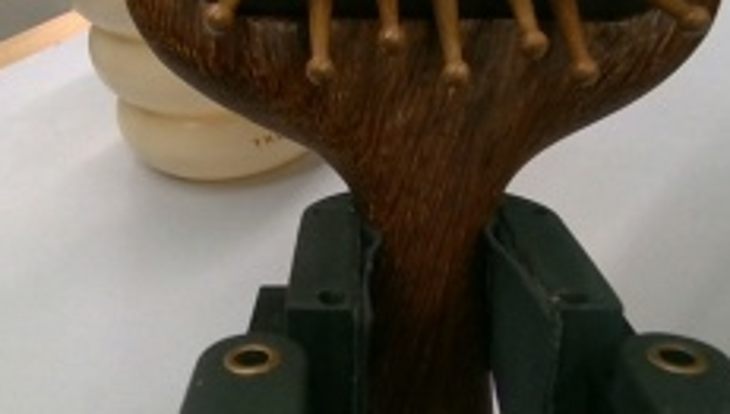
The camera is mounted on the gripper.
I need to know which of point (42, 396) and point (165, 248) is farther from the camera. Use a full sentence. Of point (42, 396) and point (165, 248), the one with the larger depth is point (165, 248).
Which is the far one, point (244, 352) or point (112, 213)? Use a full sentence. Of point (244, 352) and point (112, 213), the camera is farther from point (112, 213).
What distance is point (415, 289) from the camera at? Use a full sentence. The distance between the camera and point (415, 289) comes out to 3.3 inches.
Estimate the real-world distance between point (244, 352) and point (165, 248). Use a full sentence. A straight line from point (244, 352) to point (165, 248) would be 8.0 inches long.
